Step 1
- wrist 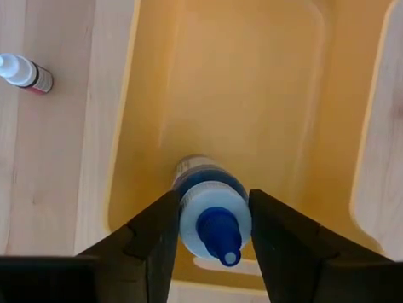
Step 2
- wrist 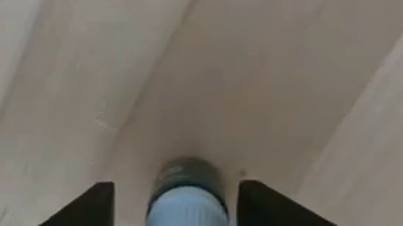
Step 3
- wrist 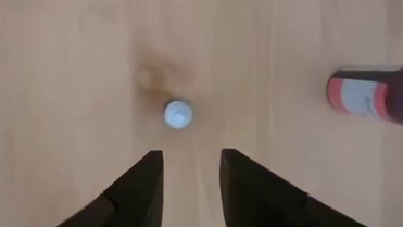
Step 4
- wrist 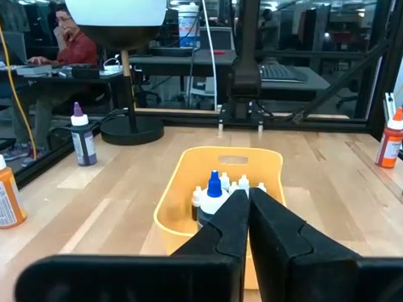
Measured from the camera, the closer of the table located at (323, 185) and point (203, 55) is the table located at (323, 185).
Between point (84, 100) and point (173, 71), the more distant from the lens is point (84, 100).
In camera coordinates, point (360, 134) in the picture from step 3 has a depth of 29.1 cm.
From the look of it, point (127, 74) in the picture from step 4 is 64.1 cm from the camera.
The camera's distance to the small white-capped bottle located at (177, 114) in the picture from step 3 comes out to 23.2 cm.
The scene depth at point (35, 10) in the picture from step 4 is 312.1 cm.
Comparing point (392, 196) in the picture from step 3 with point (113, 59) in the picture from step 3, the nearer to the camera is point (113, 59) in the picture from step 3.
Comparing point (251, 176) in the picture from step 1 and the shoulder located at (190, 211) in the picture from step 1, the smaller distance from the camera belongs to the shoulder located at (190, 211) in the picture from step 1.
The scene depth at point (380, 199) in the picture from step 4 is 42.6 cm.
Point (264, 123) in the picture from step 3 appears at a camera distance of 27.6 cm.
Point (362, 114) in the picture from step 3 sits 24.4 cm from the camera.
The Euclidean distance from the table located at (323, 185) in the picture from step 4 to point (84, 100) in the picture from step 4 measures 239.0 cm.
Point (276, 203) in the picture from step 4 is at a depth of 8.8 cm.
